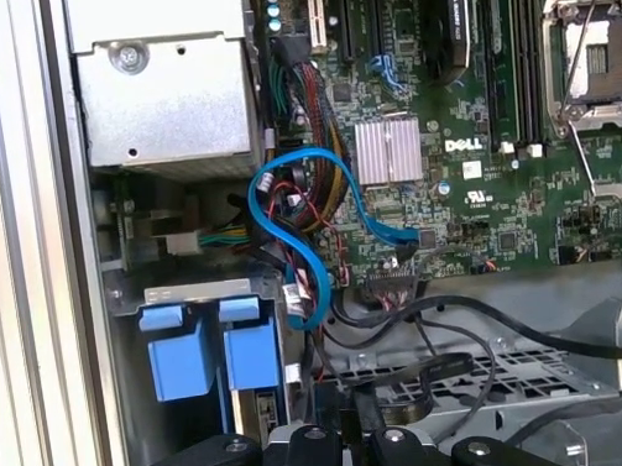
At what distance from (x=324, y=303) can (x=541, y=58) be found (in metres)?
0.24

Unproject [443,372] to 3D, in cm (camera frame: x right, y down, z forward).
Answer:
(9.0, 9.5, 33.0)

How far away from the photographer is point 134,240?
0.703ft

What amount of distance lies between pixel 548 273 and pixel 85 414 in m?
0.36

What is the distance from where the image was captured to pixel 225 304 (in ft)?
0.66

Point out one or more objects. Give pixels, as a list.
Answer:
- blue wire (296,240)

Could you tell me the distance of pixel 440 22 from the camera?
28.5 centimetres

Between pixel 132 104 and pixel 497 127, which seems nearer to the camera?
pixel 132 104

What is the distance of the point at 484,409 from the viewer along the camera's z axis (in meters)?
0.27

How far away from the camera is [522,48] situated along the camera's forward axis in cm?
33.3

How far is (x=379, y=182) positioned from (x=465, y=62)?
3.70 inches

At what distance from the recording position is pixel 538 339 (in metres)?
0.33

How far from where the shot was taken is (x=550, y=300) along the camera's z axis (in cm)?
37.1

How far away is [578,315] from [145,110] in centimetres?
34.2

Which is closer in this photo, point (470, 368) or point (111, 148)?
point (111, 148)

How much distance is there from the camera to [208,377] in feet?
0.68

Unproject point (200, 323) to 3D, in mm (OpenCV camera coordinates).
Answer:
(-48, 39, 210)

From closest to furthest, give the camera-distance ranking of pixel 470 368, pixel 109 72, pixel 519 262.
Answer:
1. pixel 109 72
2. pixel 470 368
3. pixel 519 262
